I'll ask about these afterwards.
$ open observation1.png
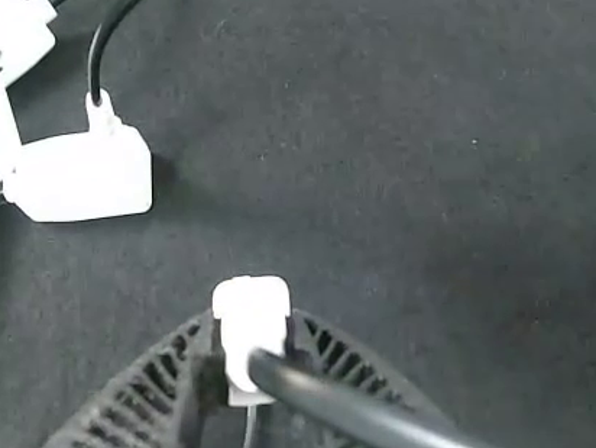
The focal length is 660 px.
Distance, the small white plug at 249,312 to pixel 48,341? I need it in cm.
14.1
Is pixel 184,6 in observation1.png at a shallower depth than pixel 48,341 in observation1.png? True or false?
False.
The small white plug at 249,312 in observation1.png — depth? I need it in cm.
12.8
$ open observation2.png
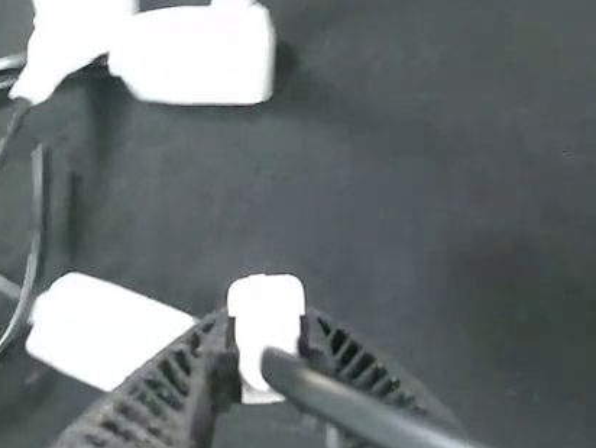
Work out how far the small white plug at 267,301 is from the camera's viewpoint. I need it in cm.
12.9
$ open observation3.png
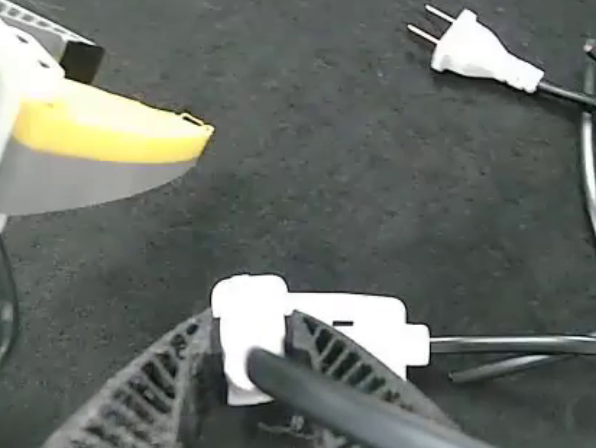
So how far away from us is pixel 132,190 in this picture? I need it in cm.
16.1
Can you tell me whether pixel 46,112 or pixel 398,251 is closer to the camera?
pixel 46,112
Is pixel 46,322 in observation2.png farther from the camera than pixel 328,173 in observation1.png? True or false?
False.
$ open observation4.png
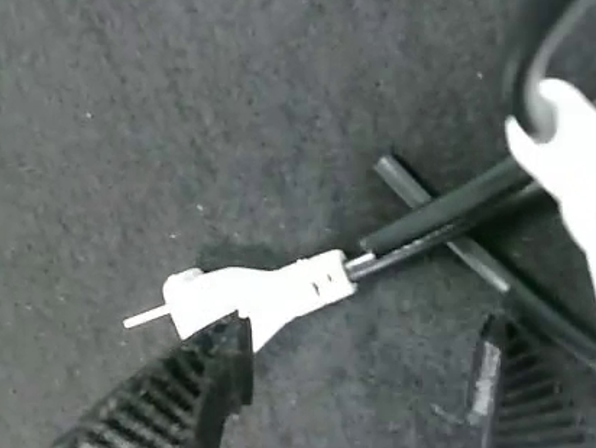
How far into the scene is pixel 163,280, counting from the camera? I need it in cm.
15.8
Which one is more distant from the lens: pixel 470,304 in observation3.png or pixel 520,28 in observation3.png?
pixel 520,28 in observation3.png
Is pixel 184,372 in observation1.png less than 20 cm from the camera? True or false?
True.
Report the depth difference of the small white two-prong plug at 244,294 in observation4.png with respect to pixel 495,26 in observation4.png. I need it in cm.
2.6
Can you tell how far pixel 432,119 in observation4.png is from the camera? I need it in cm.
12.5
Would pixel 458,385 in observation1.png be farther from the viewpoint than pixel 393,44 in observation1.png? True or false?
False.
